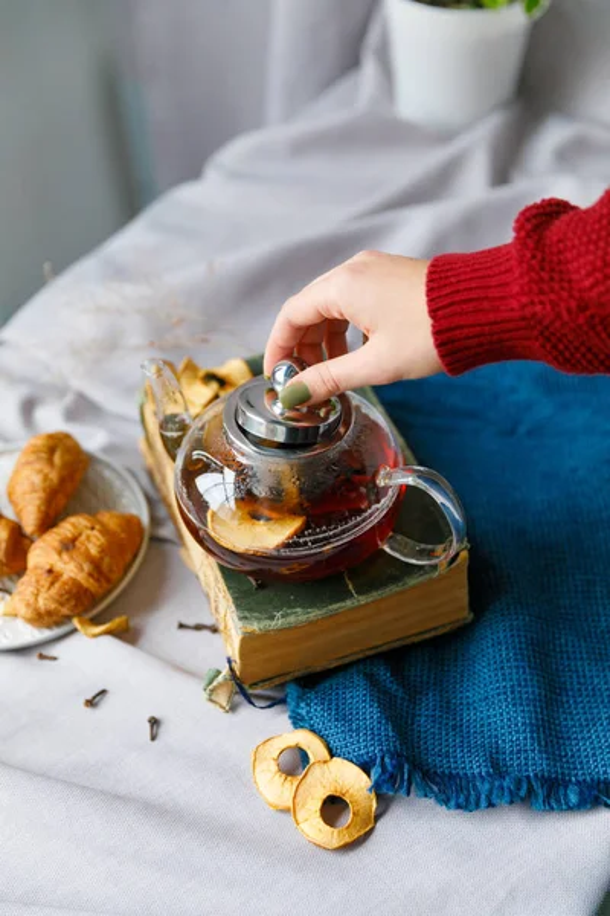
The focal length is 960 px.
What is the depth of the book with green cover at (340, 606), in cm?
74.1
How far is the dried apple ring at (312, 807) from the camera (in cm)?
69.3
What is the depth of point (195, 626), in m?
0.83
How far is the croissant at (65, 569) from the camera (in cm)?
80.7
